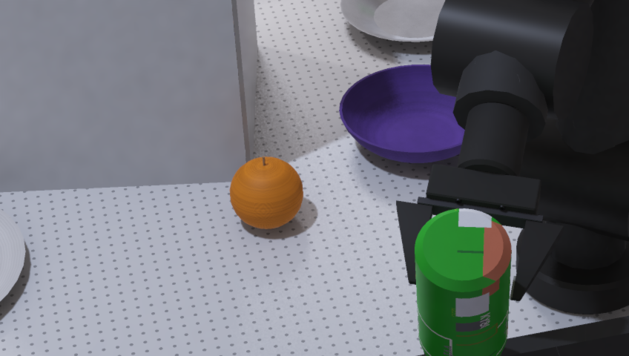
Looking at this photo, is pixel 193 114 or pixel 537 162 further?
pixel 193 114

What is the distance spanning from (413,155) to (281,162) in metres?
0.14

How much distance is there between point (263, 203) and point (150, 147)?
15.5 centimetres

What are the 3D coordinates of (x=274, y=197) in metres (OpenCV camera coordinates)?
(-0.039, 0.019, 1.664)

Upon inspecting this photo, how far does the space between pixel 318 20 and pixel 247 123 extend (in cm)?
32.9

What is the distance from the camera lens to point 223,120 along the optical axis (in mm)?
1729

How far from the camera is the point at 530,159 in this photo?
1.53 m

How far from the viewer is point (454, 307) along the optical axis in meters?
1.24

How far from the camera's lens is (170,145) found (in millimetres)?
1747

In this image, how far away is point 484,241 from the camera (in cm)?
123.0

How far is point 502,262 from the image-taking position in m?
1.22

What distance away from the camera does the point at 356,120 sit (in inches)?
71.62

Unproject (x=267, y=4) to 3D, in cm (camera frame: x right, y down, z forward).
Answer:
(-5.7, -20.8, 206.4)

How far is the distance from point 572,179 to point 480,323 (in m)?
0.30

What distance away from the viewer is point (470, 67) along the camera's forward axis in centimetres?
137.8

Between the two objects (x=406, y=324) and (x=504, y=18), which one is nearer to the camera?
(x=504, y=18)

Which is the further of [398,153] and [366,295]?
[398,153]

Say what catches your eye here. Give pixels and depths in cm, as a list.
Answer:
- jar [463, 284]: 121.4 cm
